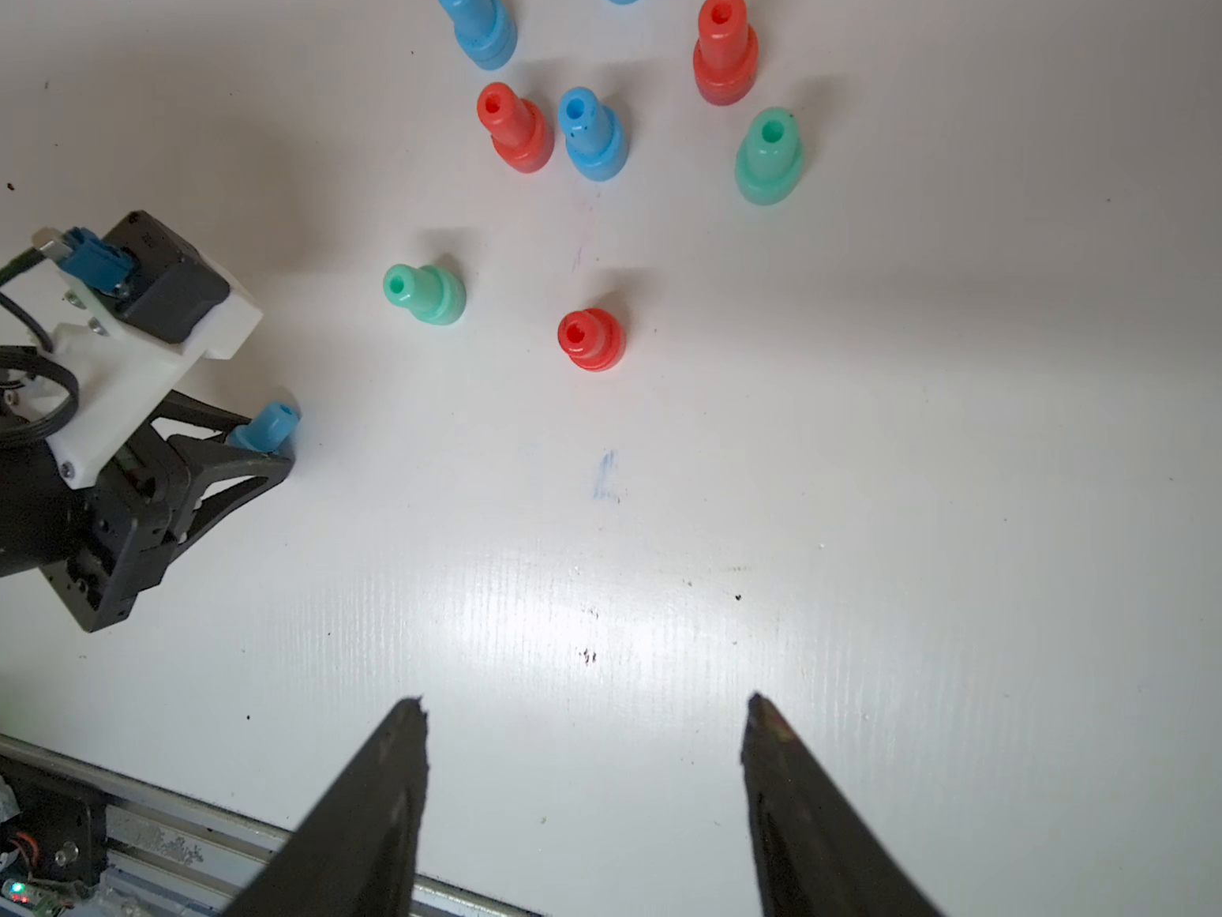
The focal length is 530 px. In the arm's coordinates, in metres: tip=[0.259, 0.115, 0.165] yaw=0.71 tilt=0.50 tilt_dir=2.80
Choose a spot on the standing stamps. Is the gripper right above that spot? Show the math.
Standing stamps: pixel (589, 135)
Where the gripper would land: (671, 539)
Offset right in the picture: about -0.032 m
Offset up in the picture: about 0.159 m
Picture right, in the arm's axes = (cos(yaw), sin(yaw)) = (cos(0.71), sin(0.71)) = (0.758, 0.652)
Picture up, in the arm's axes = (-sin(yaw), cos(yaw)) = (-0.652, 0.758)
Move = offset right * picture right + offset up * picture up = -0.032 * (0.758, 0.652) + 0.159 * (-0.652, 0.758) = (-0.128, 0.100) m
New position = tip + move = (0.259, 0.115) + (-0.128, 0.100) = (0.131, 0.215) m
Length of the move = sqrt((-0.128)^2 + 0.100^2) = 0.162 m
Lined up (within 0.02 m)? 0.162 >= 0.02, so no
